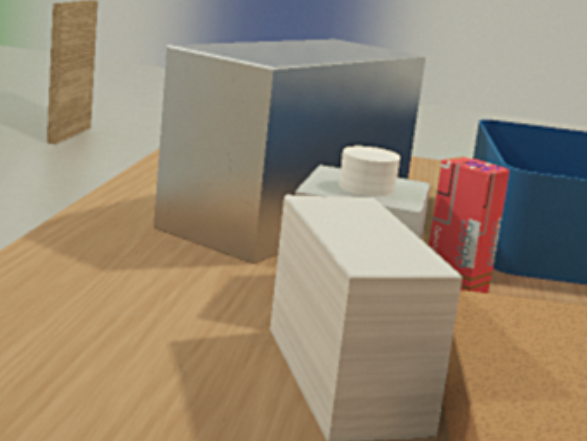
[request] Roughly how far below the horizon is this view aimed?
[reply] 18 deg
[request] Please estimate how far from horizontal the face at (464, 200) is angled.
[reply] 90 deg
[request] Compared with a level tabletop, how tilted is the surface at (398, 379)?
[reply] 90 deg
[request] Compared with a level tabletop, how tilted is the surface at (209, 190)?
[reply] 90 deg
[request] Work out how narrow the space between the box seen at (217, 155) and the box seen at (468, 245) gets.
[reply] 9.1 cm
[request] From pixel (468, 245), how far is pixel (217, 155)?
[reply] 15.7 cm
